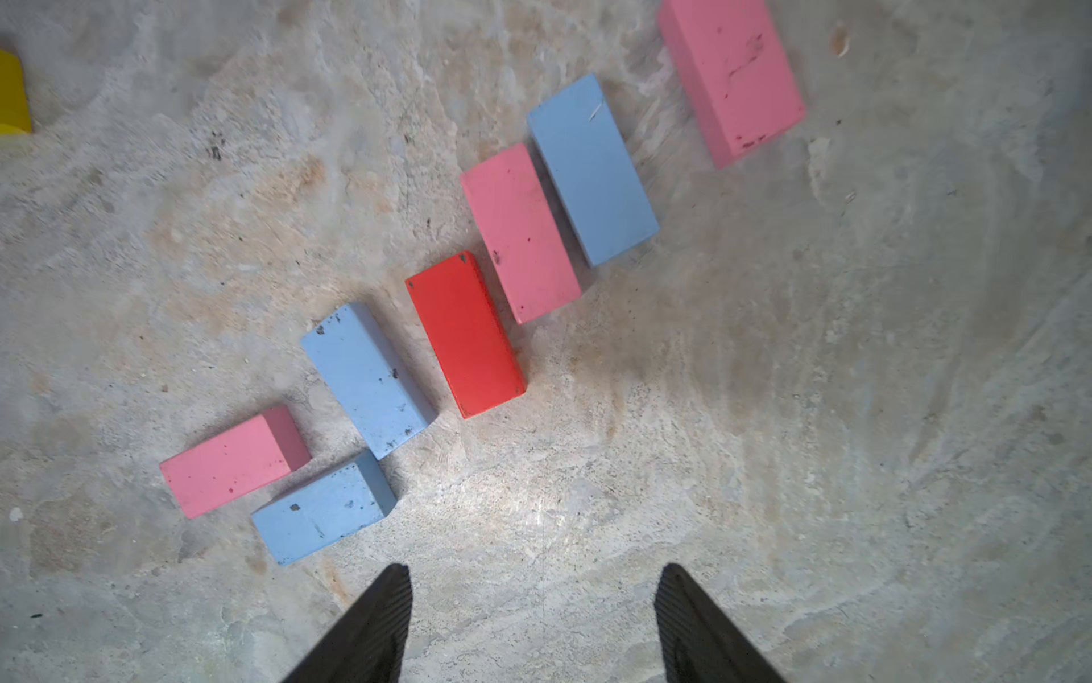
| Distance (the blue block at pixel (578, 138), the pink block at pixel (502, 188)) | 0.03 meters |
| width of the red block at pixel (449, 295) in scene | 0.03 meters |
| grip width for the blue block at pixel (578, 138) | 0.03 meters |
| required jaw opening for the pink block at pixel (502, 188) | 0.03 meters |
